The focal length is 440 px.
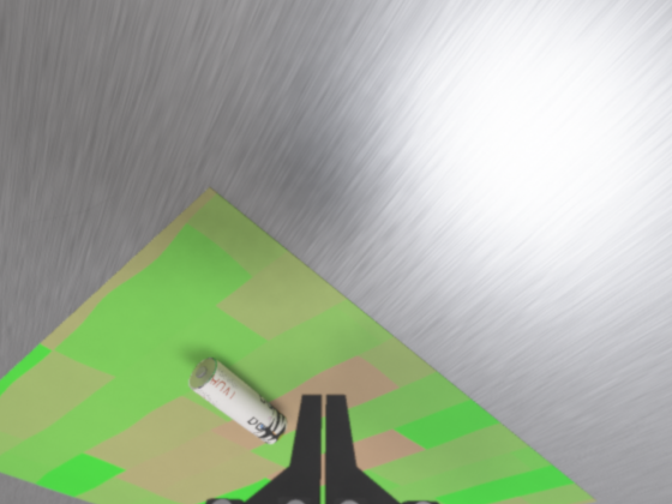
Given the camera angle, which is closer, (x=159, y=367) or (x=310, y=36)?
(x=310, y=36)

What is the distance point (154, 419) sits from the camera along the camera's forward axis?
0.211 metres

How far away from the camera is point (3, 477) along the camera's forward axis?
0.859 ft

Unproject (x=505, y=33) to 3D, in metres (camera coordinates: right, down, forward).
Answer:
(0.037, -0.048, 0.098)

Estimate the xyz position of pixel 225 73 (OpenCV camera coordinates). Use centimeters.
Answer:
(-2.7, -4.3, 10.5)

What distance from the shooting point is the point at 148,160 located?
12.0cm

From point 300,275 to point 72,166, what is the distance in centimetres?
7.4

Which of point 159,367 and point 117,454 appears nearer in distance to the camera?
point 159,367

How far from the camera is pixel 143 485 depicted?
0.864ft

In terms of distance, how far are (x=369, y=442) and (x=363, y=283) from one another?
0.112m

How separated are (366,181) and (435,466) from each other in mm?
182

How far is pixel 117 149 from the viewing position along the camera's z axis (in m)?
0.118

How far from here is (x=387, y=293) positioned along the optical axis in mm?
152

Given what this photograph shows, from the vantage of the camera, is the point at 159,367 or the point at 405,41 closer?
the point at 405,41

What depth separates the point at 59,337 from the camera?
0.171 m

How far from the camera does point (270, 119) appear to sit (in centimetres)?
11.2

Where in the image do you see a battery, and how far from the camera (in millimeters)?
(238, 400), 176 millimeters

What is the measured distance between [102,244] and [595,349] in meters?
0.182
